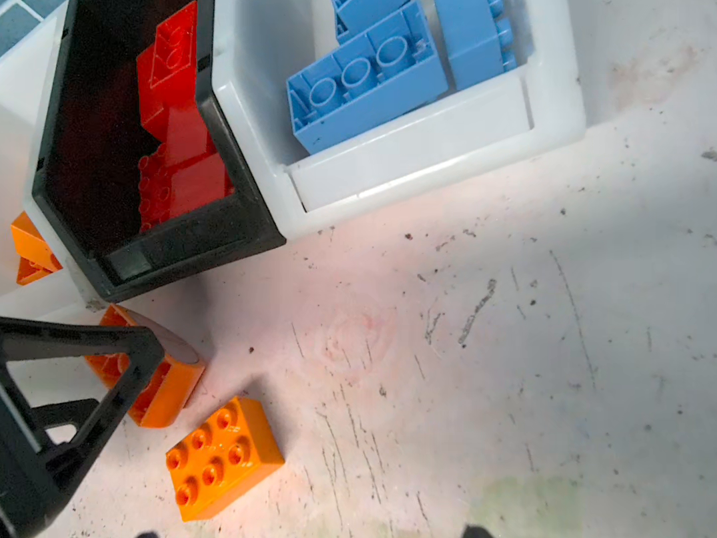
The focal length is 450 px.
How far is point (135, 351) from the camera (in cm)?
19.7
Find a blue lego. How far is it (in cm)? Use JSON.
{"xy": [379, 78], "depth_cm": 19.4}
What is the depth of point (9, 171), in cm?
34.1
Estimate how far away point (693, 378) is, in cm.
14.3
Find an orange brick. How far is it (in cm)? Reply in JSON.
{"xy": [223, 458], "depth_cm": 20.1}
